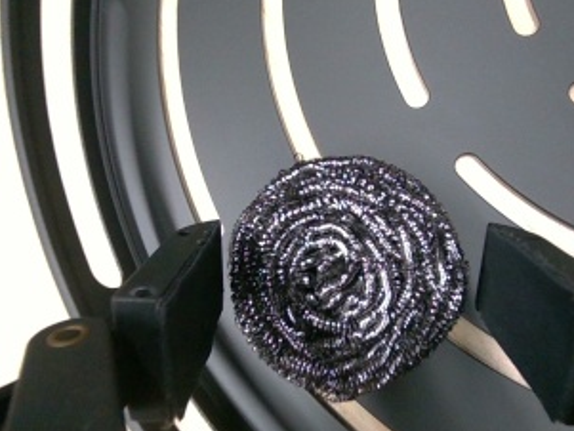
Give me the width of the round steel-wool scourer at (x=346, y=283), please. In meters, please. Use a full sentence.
Edge to edge, the round steel-wool scourer at (x=346, y=283) spans 0.047 m.
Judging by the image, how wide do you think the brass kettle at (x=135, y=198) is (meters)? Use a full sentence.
I don't see any brass kettle in this image.
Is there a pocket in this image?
no
